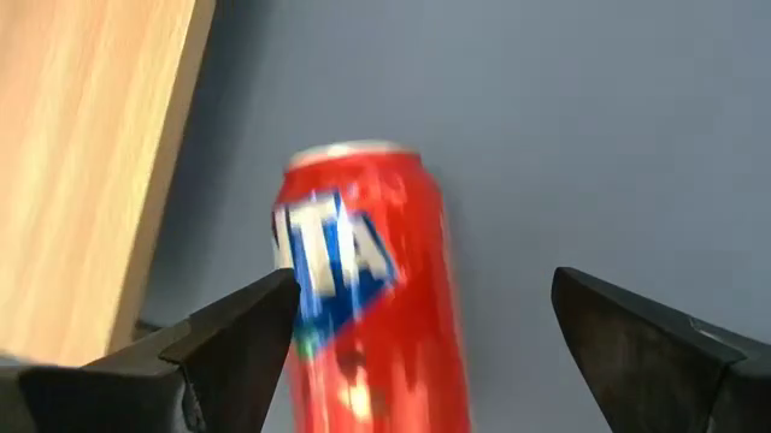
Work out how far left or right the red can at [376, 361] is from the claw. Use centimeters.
1.4 cm to the left.

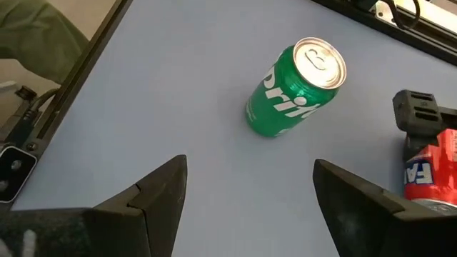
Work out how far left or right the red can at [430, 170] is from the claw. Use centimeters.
23.9 cm to the right.

